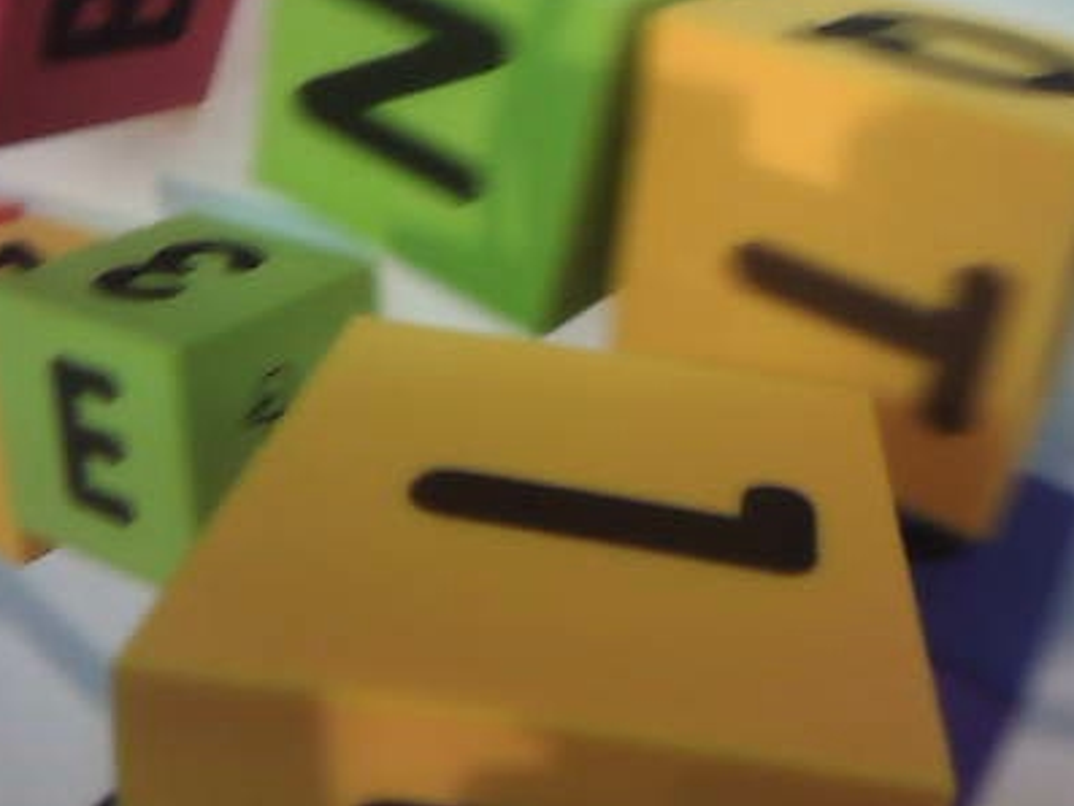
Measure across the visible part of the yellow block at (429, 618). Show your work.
Real size: about 4.8 cm
Endpoints: (150, 618), (915, 618)
Apparent size = 915 - 150 = 765 px
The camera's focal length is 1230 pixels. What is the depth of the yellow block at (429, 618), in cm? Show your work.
Distance from the camera = focal length * real size / apparent size = 1230 * 4.8 / 765 = 7.7 cm
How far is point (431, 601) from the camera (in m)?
0.077
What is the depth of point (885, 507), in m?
0.094
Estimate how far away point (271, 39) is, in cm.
16.7
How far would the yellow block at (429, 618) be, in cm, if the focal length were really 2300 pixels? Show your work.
Distance from the camera = focal length * real size / apparent size = 2300 * 4.8 / 765 = 14.4 cm
